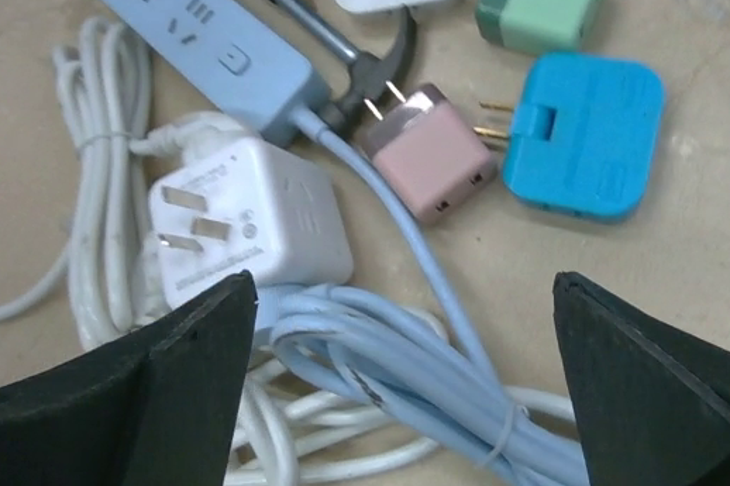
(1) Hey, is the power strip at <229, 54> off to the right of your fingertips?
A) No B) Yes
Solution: A
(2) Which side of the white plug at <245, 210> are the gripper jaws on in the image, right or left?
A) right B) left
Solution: A
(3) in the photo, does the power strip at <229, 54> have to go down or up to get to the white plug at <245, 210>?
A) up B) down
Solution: B
